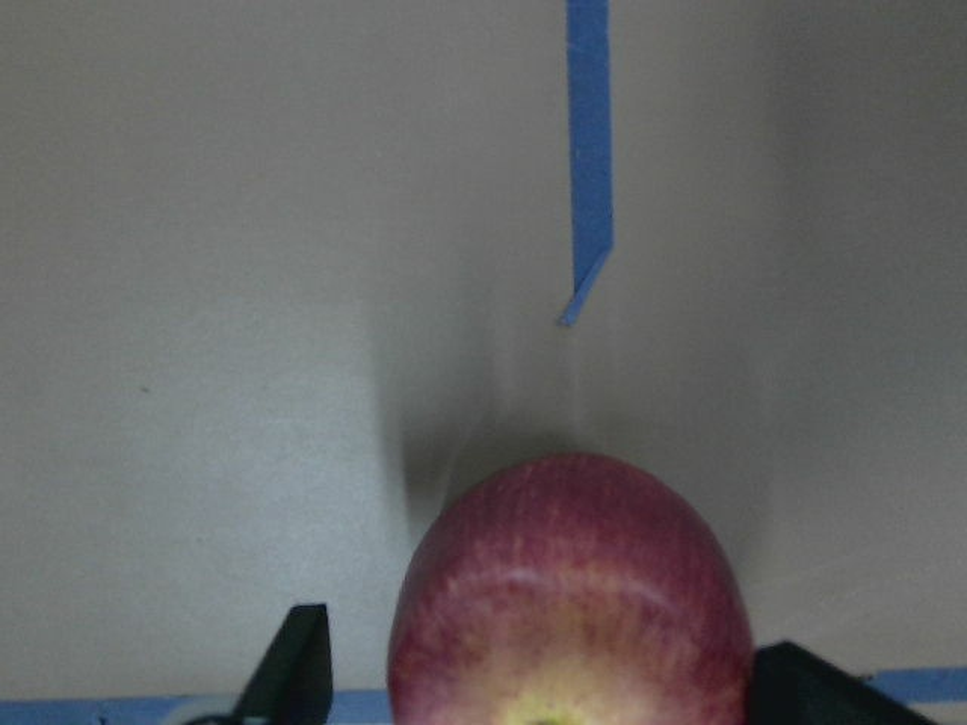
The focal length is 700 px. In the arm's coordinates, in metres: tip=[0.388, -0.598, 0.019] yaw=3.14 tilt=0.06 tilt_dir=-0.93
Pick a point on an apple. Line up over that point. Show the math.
Apple: pixel (568, 597)
Spot straight below the gripper: (538, 615)
Gap right in the picture ≈ 0.005 m
Gap up in the picture ≈ 0.016 m
Picture right, in the arm's axes = (cos(yaw), sin(yaw)) = (cos(3.14), sin(3.14)) = (-1.000, 0.002)
Picture up, in the arm's axes = (-sin(yaw), cos(yaw)) = (-0.002, -1.000)
Move = gap right × picture right + gap up × picture up = 0.005 × (-1.000, 0.002) + 0.016 × (-0.002, -1.000) = (-0.005, -0.016) m
Goal = tip + move = (0.388, -0.598) + (-0.005, -0.016) = (0.383, -0.614) m
Length of the move = √((-0.005)² + (-0.016)²) = 0.017 m
Lined up to begin with (within 0.02 m)? 0.017 < 0.02, so yes
